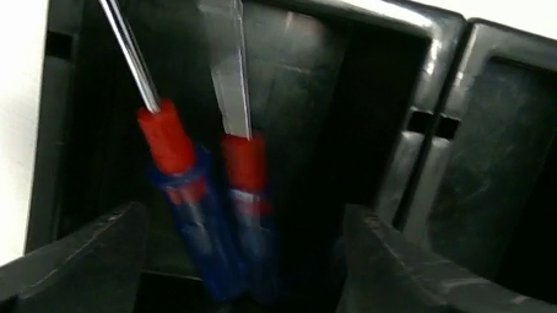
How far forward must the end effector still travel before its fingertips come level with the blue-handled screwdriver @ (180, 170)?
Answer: That'd be 28 mm.
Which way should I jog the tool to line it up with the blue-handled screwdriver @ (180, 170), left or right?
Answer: left
